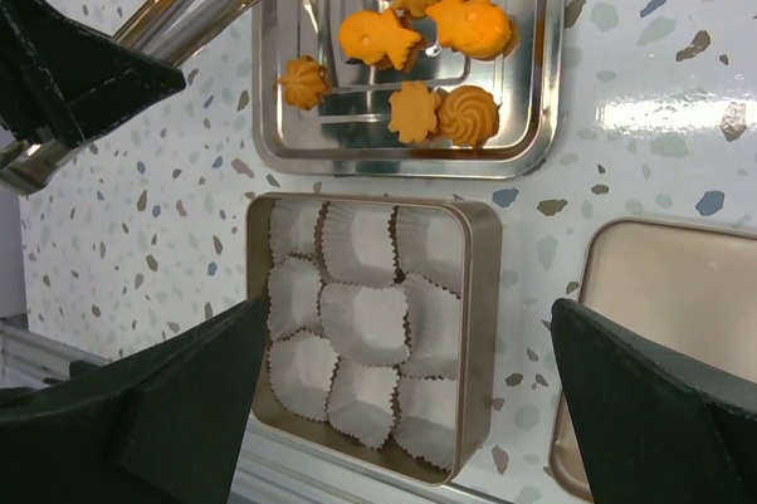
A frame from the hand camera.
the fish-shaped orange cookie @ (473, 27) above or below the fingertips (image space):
above
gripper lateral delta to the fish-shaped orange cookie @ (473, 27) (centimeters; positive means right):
+4.0
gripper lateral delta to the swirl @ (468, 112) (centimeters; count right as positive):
+3.8
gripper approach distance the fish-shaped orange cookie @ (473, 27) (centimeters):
22.8
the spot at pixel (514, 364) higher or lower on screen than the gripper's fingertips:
lower
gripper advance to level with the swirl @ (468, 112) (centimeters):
19.7
